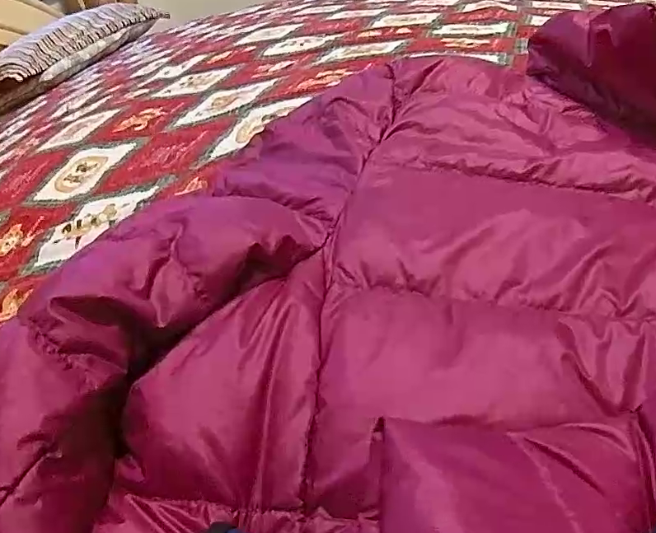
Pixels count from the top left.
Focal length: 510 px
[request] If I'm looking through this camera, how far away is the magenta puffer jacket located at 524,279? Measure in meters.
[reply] Approx. 0.130m
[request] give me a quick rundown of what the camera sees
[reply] A shiny magenta puffer jacket is spread out and fills most of the view. It lies on a bed with a red, green and cream patterned cover. A striped pillow sits in the top left corner.
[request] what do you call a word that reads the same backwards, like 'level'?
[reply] It's called a palindrome.
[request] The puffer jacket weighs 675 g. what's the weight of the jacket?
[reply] The jacket weighs 675 g.
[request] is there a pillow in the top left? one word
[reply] Yes
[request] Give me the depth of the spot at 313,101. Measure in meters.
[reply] Approx. 0.248m
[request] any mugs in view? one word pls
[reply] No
